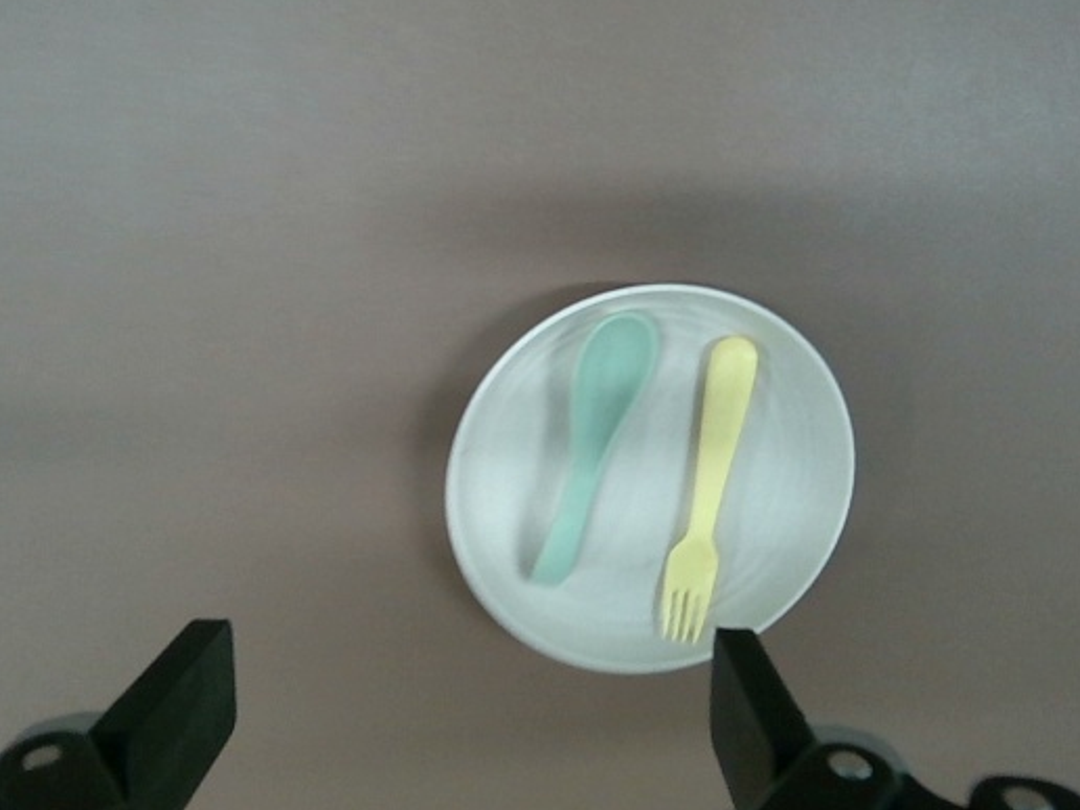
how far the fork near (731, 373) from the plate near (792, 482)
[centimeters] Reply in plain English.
The fork near (731, 373) and the plate near (792, 482) sit about 7.1 centimeters from each other.

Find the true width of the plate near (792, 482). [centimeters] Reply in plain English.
The width of the plate near (792, 482) is 20.1 centimeters.

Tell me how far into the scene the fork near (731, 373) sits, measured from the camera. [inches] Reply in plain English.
From where the picture was taken, the fork near (731, 373) is about 15.5 inches away.

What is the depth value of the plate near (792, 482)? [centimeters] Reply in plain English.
The plate near (792, 482) lies at roughly 41.5 centimeters from the camera.

